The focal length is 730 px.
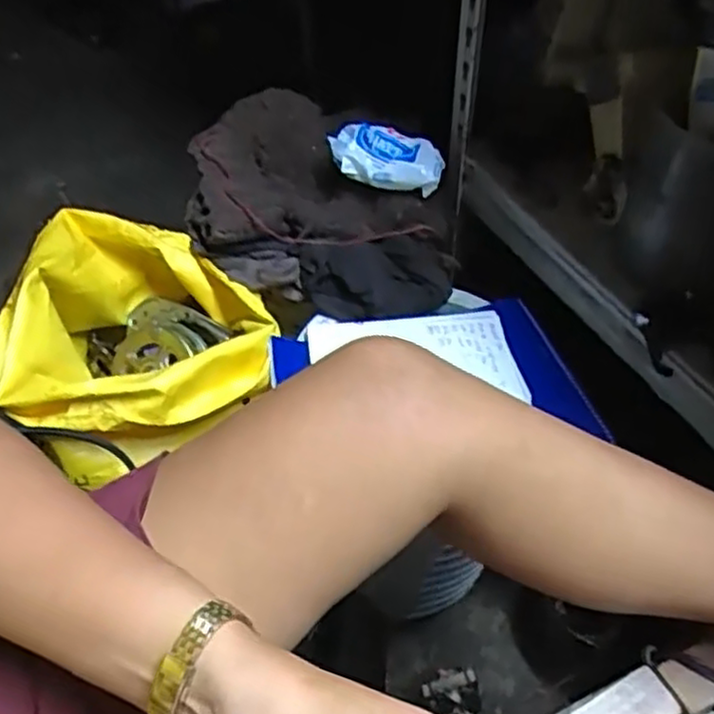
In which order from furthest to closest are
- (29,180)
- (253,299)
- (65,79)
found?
(65,79), (29,180), (253,299)

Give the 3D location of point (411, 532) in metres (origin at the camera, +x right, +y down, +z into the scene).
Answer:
(0.032, 0.104, 0.432)

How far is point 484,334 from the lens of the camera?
783 mm

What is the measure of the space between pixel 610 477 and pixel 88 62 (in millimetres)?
1821

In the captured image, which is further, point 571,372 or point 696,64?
point 571,372

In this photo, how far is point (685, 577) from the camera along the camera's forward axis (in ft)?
1.516

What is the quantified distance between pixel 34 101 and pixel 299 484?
1.772 meters

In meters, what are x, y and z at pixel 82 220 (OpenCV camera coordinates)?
(-0.302, -0.150, 0.800)

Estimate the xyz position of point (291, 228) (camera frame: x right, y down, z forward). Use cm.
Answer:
(-7.2, -14.1, 79.9)

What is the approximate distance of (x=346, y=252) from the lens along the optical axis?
0.777 m

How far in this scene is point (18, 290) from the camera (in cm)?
70.0

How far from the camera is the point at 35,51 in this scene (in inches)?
71.87

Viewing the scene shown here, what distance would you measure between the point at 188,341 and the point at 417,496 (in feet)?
1.388

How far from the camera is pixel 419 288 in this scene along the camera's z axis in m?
0.812

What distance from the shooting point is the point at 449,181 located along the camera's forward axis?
0.867 metres

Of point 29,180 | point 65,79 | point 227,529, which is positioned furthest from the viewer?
point 65,79

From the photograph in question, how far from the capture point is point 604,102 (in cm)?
77.9

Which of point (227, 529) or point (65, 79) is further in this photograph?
point (65, 79)

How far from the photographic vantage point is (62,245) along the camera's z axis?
2.469 ft

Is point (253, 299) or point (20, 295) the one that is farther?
point (253, 299)

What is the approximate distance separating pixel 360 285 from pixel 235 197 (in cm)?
17.2

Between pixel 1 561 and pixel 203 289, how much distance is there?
0.506 metres

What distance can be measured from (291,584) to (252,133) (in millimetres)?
620
